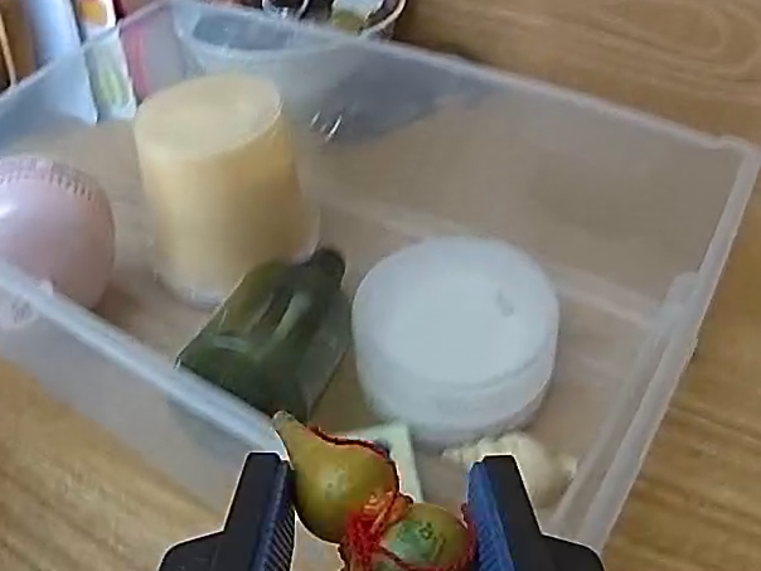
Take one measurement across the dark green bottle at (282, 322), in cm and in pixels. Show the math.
Actual size ≈ 3.8 cm
Opposite edges: (232, 294), (343, 356)
Size in the image = √((343 − 232)² + (356 − 294)²) = 127 px
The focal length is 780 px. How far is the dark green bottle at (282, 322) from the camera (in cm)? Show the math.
Distance = focal length × actual size ÷ size in the image = 780 × 3.8 ÷ 127 = 23.3 cm
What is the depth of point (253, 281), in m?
0.234
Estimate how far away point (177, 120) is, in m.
0.258
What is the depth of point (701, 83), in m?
0.332
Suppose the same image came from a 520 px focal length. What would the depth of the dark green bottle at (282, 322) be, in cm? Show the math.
Distance = focal length × actual size ÷ size in the image = 520 × 3.8 ÷ 127 = 15.6 cm
